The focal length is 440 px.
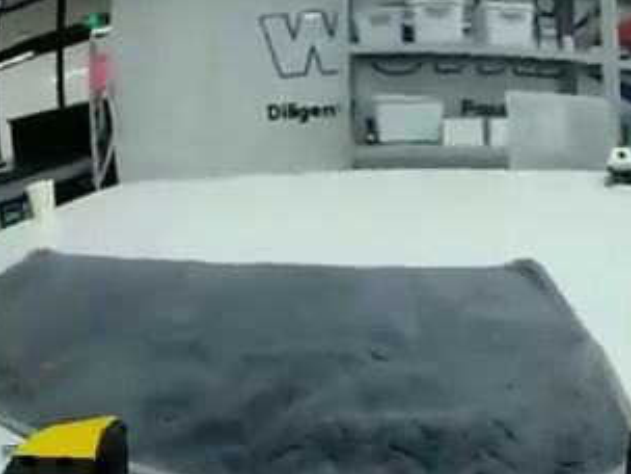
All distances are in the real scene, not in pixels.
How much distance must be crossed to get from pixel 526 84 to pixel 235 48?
6.530ft

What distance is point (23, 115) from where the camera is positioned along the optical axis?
360.8 cm

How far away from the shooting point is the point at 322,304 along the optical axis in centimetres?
40.2

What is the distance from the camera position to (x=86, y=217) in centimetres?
89.6

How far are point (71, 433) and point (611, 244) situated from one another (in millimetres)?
643

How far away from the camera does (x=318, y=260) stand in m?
0.544

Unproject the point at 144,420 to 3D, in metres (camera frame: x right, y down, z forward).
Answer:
(-0.113, 0.118, 0.252)

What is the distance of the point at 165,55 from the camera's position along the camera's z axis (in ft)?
8.941

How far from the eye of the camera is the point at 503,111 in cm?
268.0

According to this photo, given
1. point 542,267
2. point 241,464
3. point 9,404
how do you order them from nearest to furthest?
point 241,464, point 9,404, point 542,267

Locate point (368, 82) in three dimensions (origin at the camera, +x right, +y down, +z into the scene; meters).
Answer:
(0.333, -1.011, 2.733)

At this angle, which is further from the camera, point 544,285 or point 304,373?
point 544,285

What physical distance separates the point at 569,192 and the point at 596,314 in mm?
645

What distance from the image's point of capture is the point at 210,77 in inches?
109.33

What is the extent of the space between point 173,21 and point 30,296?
9.070 feet

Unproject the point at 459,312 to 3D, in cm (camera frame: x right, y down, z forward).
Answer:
(12.4, 6.7, 36.3)

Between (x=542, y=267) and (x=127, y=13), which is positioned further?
(x=127, y=13)

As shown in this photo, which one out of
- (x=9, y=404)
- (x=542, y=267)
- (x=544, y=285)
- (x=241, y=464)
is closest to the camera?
(x=241, y=464)

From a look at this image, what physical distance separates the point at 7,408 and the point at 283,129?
9.120ft

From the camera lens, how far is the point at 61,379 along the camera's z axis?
29.3cm

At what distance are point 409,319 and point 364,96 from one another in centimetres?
261.1

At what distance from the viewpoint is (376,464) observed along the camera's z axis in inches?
8.26
